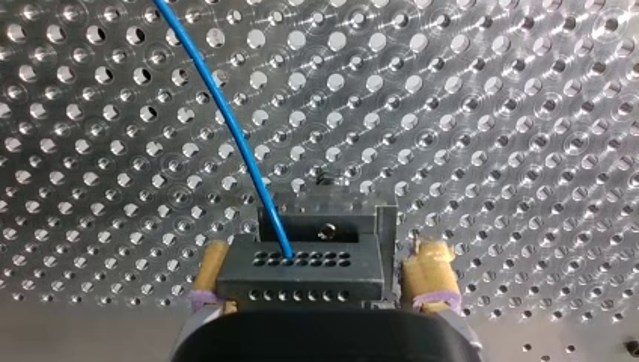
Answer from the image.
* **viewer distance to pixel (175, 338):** 324 mm
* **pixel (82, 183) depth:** 265 mm
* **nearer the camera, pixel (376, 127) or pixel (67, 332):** pixel (376, 127)
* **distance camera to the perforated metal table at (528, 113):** 238 mm
